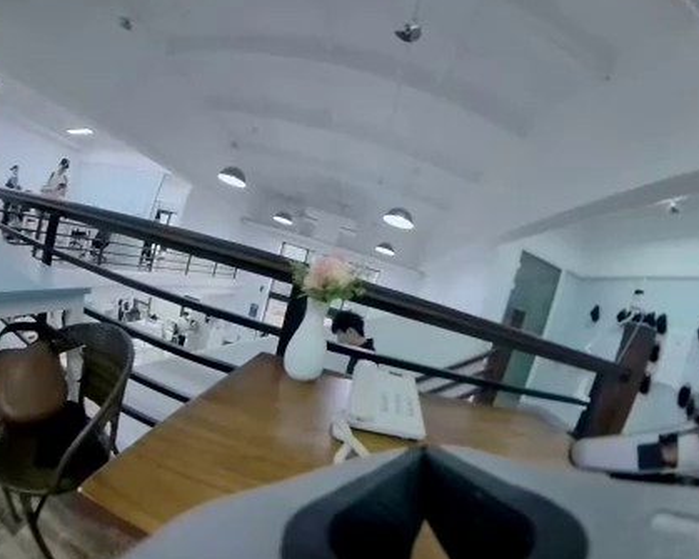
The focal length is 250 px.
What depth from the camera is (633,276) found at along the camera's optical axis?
2529 mm

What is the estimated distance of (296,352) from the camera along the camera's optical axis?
2.317 ft

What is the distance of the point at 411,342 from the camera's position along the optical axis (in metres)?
2.476

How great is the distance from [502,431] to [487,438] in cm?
11.8

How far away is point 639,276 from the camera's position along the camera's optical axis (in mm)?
2405

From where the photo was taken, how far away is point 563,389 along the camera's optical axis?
127.82 inches

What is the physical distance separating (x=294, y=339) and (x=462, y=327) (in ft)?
2.196

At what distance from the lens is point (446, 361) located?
2.518 m

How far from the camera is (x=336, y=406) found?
0.620 meters

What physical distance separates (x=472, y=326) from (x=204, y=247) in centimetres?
110.2

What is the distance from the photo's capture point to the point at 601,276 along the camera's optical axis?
3.152 metres

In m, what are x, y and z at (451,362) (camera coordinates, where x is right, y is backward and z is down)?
(1.116, -2.527, 0.920)

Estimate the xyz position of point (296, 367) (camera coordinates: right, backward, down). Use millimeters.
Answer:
(-160, -704, 248)

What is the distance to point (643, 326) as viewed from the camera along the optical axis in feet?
3.019

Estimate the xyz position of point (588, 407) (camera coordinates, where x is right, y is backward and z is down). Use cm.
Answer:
(137.6, -92.5, 72.1)
